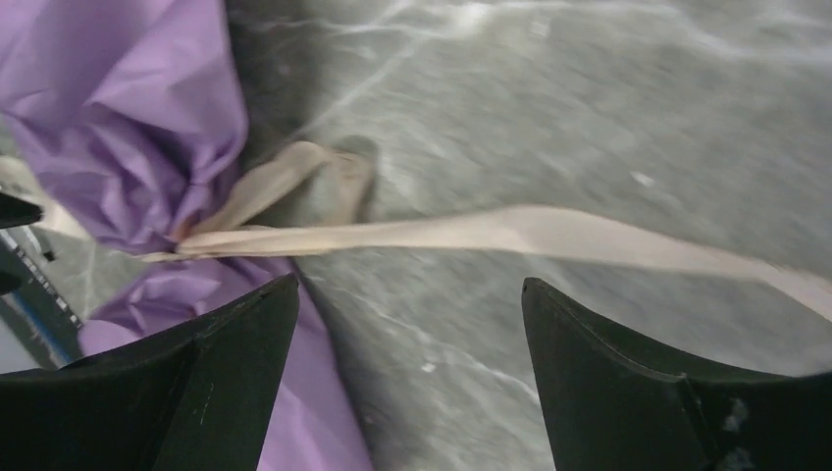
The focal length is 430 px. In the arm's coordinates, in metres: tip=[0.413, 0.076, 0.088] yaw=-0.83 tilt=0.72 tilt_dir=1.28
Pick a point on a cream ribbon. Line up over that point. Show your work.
Cream ribbon: at (567, 235)
Spot straight below the gripper: (475, 234)
Offset right in the image ≈ 0.044 m
Offset up in the image ≈ 0.004 m
Image right, in the arm's axes = (cos(yaw), sin(yaw)) = (cos(-0.83), sin(-0.83)) = (0.675, -0.738)
Image up, in the arm's axes = (-sin(yaw), cos(yaw)) = (0.738, 0.675)
Move = offset right * image right + offset up * image up = 0.044 * (0.675, -0.738) + 0.004 * (0.738, 0.675) = (0.033, -0.030) m
New position = tip + move = (0.413, 0.076) + (0.033, -0.030) = (0.446, 0.046) m
Distance to move = sqrt(0.033^2 + (-0.030)^2) = 0.045 m
Lined up before moving (within 0.02 m)? 0.045 >= 0.02, so no
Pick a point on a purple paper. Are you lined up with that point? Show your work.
Purple paper: at (123, 108)
Spot straight below the gripper: (475, 234)
Offset right in the image ≈ -0.151 m
Offset up in the image ≈ 0.062 m
Image right, in the arm's axes = (cos(yaw), sin(yaw)) = (cos(-0.83), sin(-0.83)) = (0.675, -0.738)
Image up, in the arm's axes = (-sin(yaw), cos(yaw)) = (0.738, 0.675)
Move = offset right * image right + offset up * image up = -0.151 * (0.675, -0.738) + 0.062 * (0.738, 0.675) = (-0.056, 0.153) m
New position = tip + move = (0.413, 0.076) + (-0.056, 0.153) = (0.357, 0.229) m
Distance to move = sqrt((-0.056)^2 + 0.153^2) = 0.163 m
Lined up (within 0.02 m)? 0.163 >= 0.02, so no
